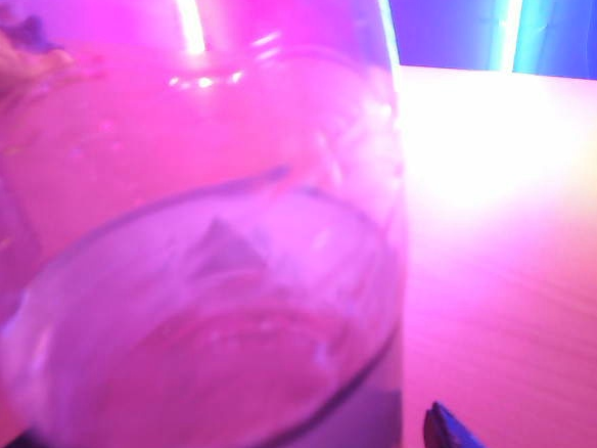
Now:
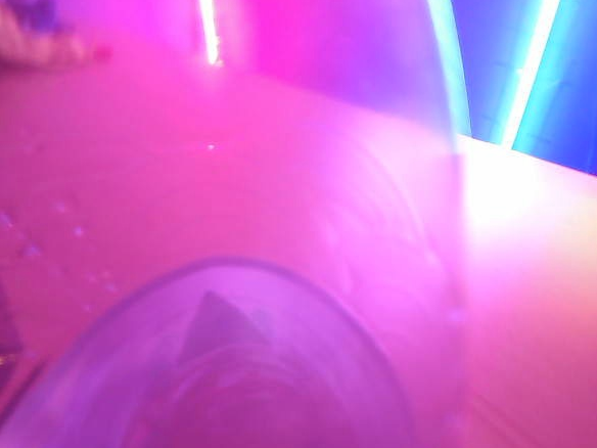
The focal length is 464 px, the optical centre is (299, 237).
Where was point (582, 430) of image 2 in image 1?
[578, 269]
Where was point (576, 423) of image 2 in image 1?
[571, 265]
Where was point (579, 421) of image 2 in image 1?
[574, 263]
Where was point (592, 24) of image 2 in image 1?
out of view
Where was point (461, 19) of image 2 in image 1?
out of view
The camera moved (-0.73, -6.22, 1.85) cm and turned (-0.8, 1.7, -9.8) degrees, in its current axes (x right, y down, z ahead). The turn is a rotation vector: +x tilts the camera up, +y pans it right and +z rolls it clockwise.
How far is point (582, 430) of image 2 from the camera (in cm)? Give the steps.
Same point in image 1: (578, 269)
Lens distortion: small
Without the rotation = (578, 269) rotated by (0.8, -1.7, 9.8) degrees = (551, 307)
Shift in y = 307 − 430 = -123 px
Pixels from centre = 307 − 237 = 70 px
Depth = (focal length × move down − pixels from centre × move ahead) ÷ shift = (464 × (-6.22) − 70 × 1.85) ÷ (-123) = (-2886.08 − 129.5) ÷ (-123) = -3015.58 ÷ (-123) = 24.5 cm
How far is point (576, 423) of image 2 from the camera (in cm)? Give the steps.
Same point in image 1: (571, 265)
Lens distortion: small
Without the rotation = (571, 265) rotated by (0.8, -1.7, 9.8) degrees = (545, 302)
Shift in y = 302 − 423 = -121 px
Pixels from centre = 302 − 237 = 65 px
Depth = (focal length × move down − pixels from centre × move ahead) ÷ shift = (464 × (-6.22) − 65 × 1.85) ÷ (-121) = (-2886.08 − 120.25) ÷ (-121) = -3006.33 ÷ (-121) = 24.8 cm
